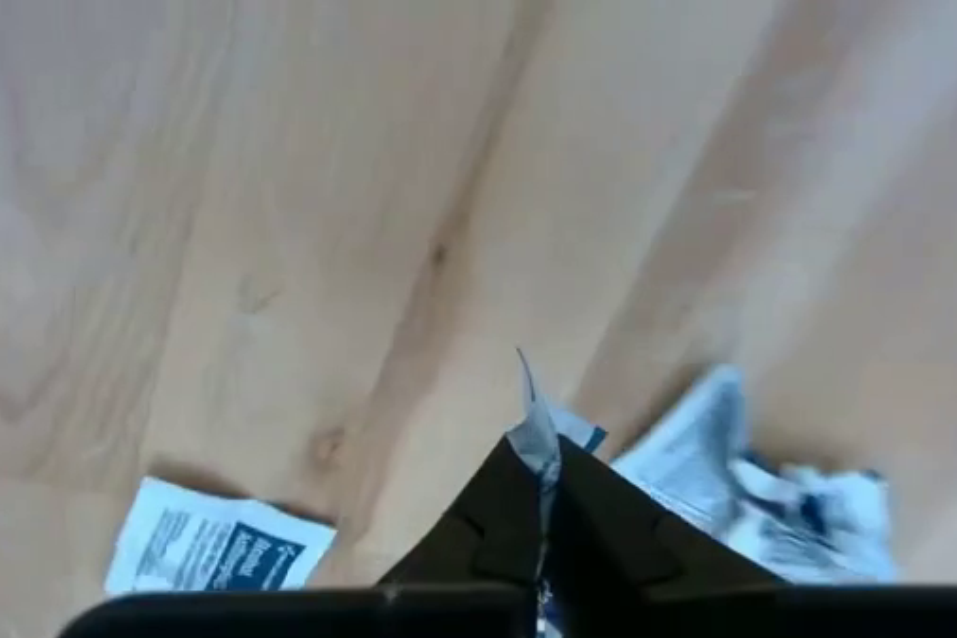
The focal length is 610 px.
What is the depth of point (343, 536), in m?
0.164
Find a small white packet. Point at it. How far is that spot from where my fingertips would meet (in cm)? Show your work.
Where the fingertips would meet: pixel (531, 454), depth ≈ 11.0 cm
Small white packet: pixel (201, 542), depth ≈ 15.6 cm
Forward = object depth − fingertip depth = 15.6 − 11.0 = 4.6 cm
Right of the fingertips ≈ -8.0 cm
Down from the fingertips ≈ 3.1 cm
Total distance = √(forward² + right² + down²) = √(4.6² + (-8.0)² + 3.1²) = 9.7 cm
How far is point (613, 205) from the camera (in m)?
0.132
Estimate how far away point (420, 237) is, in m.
0.129
